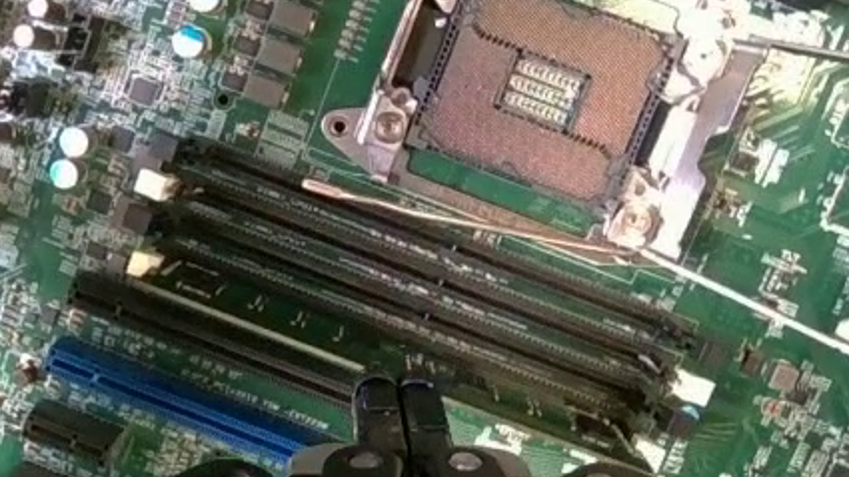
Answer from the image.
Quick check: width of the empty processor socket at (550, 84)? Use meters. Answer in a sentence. The width of the empty processor socket at (550, 84) is 0.059 meters.
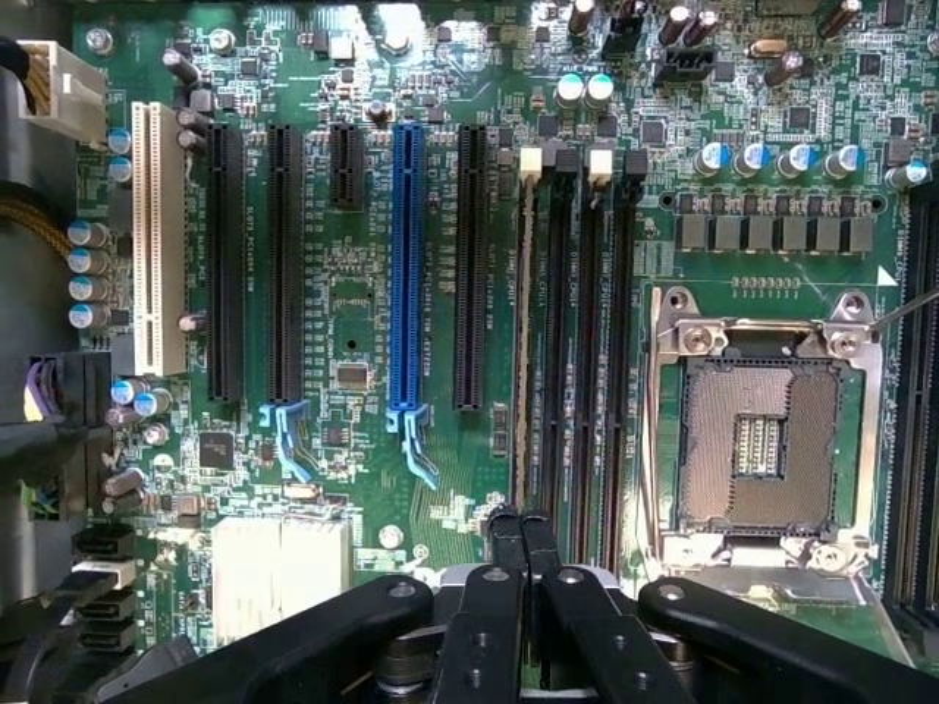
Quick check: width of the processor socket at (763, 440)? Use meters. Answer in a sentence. The width of the processor socket at (763, 440) is 0.077 meters.
